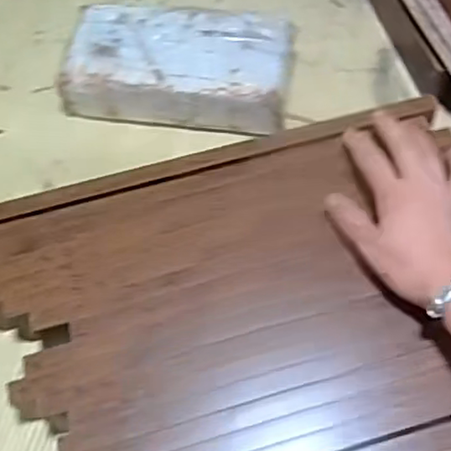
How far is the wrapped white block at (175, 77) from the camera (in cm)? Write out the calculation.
Edges: (64, 55), (290, 79)
True size ≈ 21.7 cm
Size in the image = √((290 - 64)² + (79 - 55)²) = 227 px
Focal length ≈ 640 px
Depth = focal length · true size / size in the image = 640 · 21.7 / 227 = 61.2 cm
